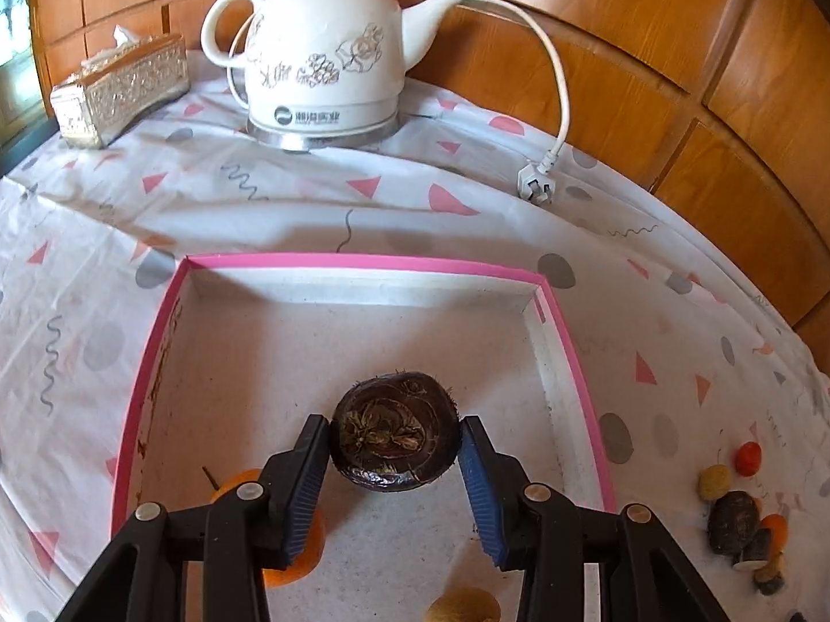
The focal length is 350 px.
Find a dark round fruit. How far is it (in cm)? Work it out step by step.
Location: (393, 437)
Endpoints: (329, 438), (458, 425)
Apparent size = √((458 − 329)² + (438 − 425)²) = 130 px
Actual size ≈ 4.0 cm
Depth = focal length × actual size ÷ apparent size = 350 × 4.0 ÷ 130 = 10.8 cm
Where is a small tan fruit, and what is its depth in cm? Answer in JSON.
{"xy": [460, 619], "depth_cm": 8.7}
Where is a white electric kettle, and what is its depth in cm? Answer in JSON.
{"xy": [332, 46], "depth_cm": 19.6}
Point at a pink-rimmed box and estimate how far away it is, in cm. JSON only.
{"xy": [256, 342], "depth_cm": 15.8}
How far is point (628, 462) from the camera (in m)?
0.154
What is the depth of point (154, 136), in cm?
26.6
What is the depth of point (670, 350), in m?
0.210
